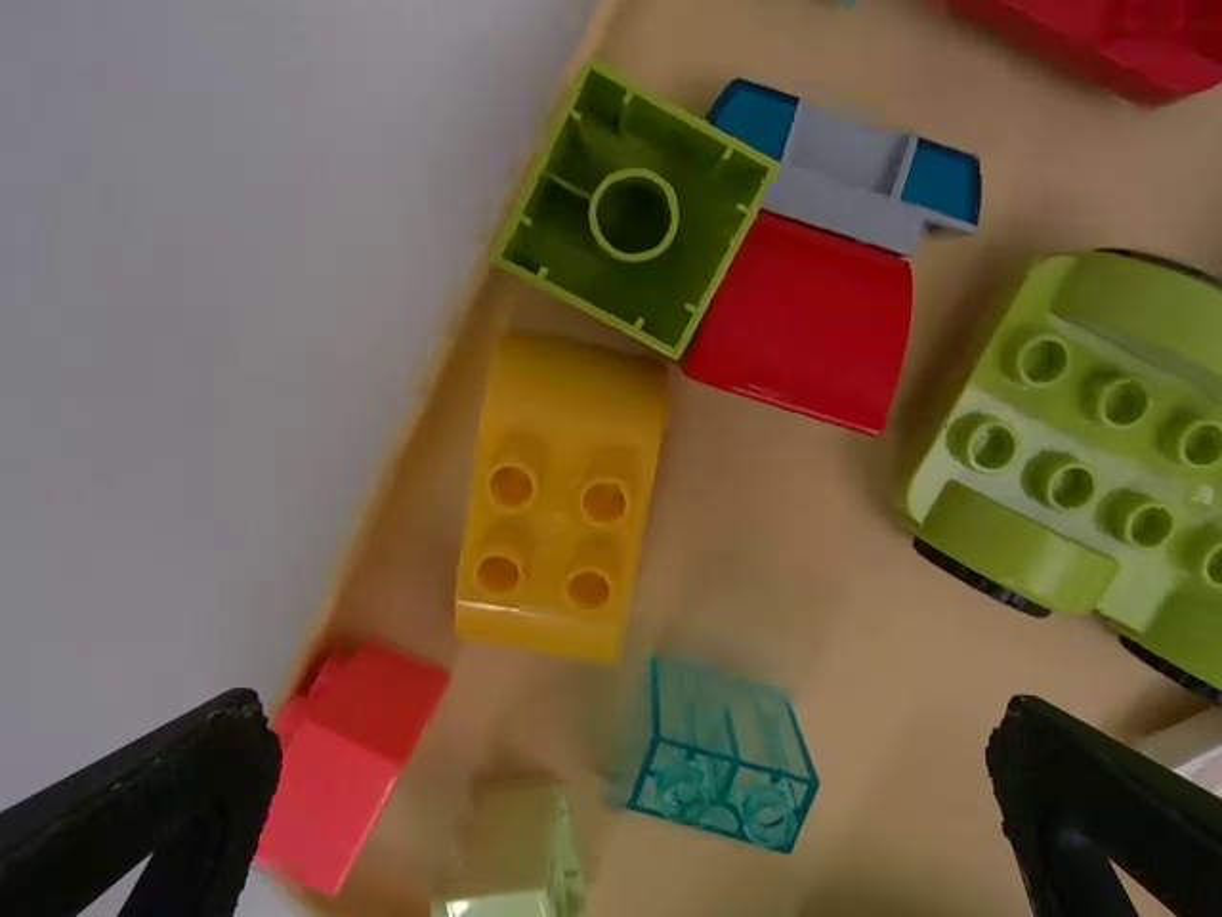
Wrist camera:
[request] Please work out how wide the yellow curved block at (552, 476) is.
[reply] around 0.031 m
[request] Let me know the length of the yellow curved block at (552, 476).
[reply] around 0.059 m
[request] How distant is the open green block at (636, 211) from the red block at (356, 767)?
[reply] around 0.109 m
